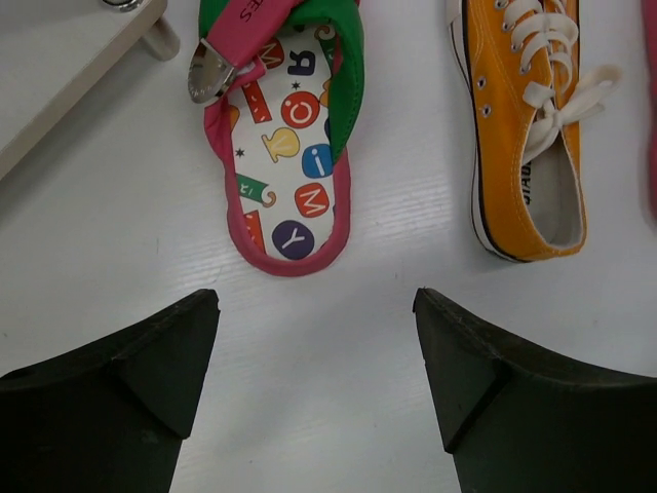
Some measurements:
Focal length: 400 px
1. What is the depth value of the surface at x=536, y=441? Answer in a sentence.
I'd estimate 6.5 cm.
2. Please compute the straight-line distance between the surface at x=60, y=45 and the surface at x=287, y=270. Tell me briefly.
Just about 19.0 cm.
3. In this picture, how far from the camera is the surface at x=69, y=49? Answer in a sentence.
Its depth is about 23.3 cm.
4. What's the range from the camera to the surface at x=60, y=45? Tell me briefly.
Maybe 23.3 cm.
